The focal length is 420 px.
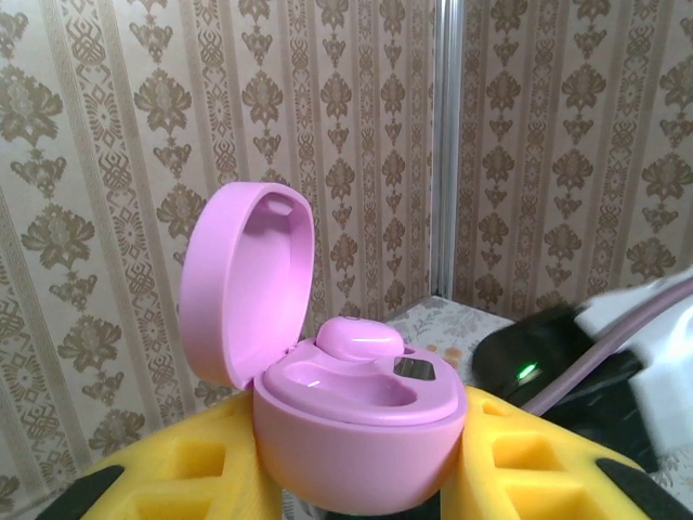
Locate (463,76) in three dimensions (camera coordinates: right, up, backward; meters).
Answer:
(0.227, 0.367, -0.837)

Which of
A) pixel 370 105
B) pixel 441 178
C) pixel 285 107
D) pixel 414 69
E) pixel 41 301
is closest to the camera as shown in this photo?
pixel 41 301

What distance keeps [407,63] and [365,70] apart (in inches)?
4.51

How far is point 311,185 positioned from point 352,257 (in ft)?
0.560

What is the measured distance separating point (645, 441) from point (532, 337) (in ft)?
0.207

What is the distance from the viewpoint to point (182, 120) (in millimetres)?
529

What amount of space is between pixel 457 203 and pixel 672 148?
1.290ft

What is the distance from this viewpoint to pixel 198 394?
63.0 cm

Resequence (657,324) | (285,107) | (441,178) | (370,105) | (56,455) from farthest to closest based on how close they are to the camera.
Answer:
1. (441,178)
2. (370,105)
3. (285,107)
4. (56,455)
5. (657,324)

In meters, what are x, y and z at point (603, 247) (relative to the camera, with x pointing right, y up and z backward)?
(0.445, 0.023, -0.734)

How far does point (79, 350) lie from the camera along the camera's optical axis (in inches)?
19.77

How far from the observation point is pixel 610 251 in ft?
2.390

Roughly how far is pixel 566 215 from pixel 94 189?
74.5 centimetres

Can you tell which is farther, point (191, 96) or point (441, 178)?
point (441, 178)

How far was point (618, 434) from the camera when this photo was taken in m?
0.180

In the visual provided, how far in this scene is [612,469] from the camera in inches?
2.31

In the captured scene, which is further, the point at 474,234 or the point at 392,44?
the point at 474,234

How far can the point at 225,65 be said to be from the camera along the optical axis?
1.806 ft

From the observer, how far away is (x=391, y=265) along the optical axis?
2.913 feet

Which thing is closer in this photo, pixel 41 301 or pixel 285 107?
pixel 41 301

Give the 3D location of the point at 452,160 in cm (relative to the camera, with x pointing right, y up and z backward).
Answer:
(21.6, 21.1, -89.2)

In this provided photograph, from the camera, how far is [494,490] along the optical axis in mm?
55

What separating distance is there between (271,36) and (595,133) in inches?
21.29
